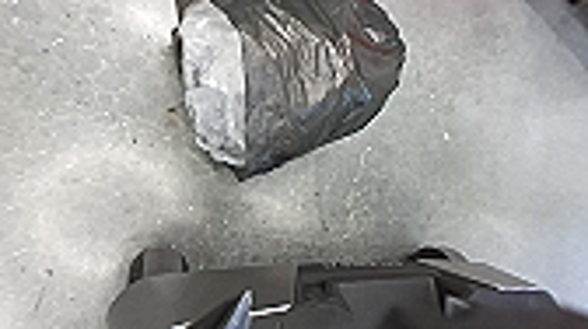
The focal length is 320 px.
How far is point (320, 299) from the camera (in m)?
0.364
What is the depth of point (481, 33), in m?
0.973
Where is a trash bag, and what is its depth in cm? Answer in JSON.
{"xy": [299, 78], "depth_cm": 40.7}
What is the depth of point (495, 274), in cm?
53.7
